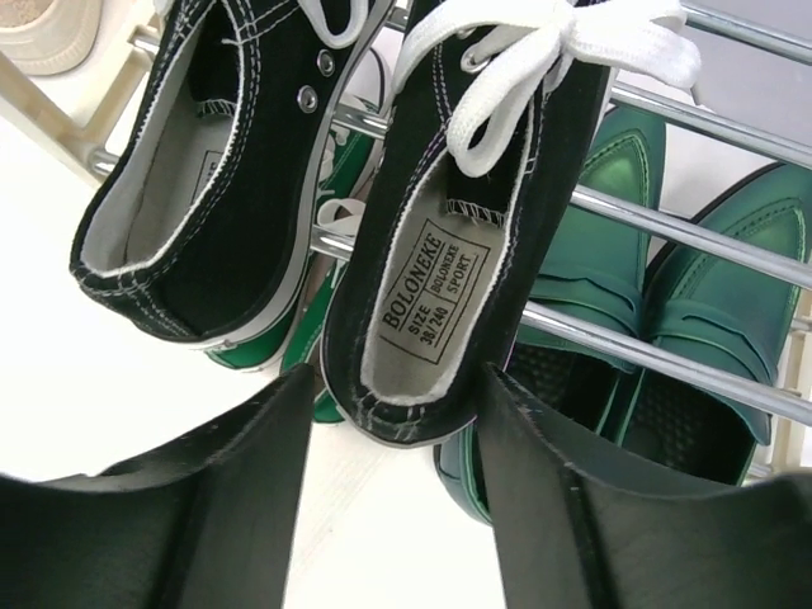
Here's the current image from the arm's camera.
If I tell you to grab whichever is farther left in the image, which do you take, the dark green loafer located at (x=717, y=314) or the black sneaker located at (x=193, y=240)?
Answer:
the black sneaker
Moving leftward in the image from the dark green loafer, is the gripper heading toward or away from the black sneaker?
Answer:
toward
